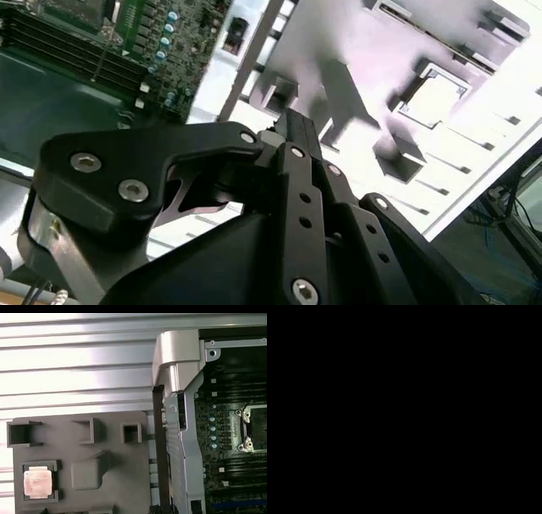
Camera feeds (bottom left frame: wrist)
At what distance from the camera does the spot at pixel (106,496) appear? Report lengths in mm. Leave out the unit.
367
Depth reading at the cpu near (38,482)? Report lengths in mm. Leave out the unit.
358
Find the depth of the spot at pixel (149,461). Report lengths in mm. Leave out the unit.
377
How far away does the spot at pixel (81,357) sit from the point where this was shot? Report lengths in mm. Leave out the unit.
393
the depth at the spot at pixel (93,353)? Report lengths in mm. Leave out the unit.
393
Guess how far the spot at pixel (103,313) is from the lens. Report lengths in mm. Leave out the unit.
397
